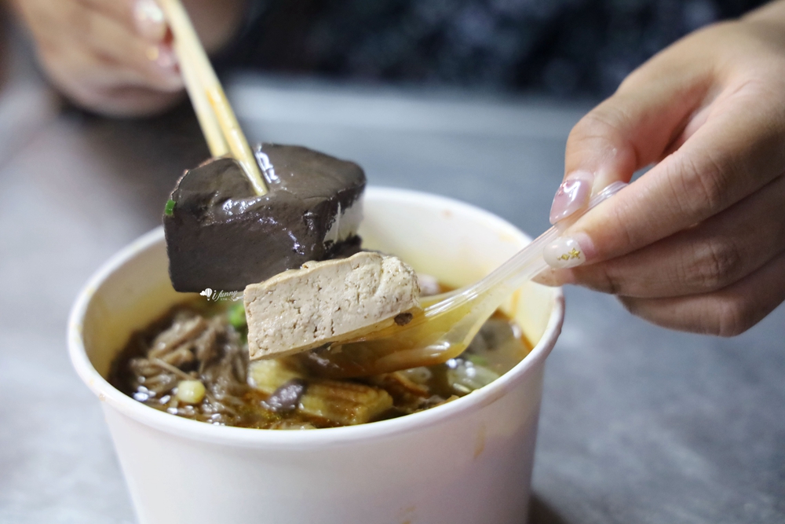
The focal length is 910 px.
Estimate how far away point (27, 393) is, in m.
0.34
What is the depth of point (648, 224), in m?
0.23
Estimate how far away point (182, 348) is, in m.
0.28
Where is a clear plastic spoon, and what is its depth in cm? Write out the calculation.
Position in the image: (439, 316)
Opposite edges: (317, 373), (626, 185)
Apparent size = √((626 − 317)² + (373 − 185)²) = 362 px
Physical size ≈ 9.9 cm
Distance from the camera = focal length × physical size / apparent size = 910 × 9.9 / 362 = 24.9 cm
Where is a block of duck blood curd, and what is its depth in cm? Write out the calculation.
Position in the image: (264, 222)
Opposite edges: (166, 247), (364, 186)
Apparent size = √((364 − 166)² + (247 − 186)²) = 207 px
Physical size ≈ 5.3 cm
Distance from the camera = focal length × physical size / apparent size = 910 × 5.3 / 207 = 23.3 cm
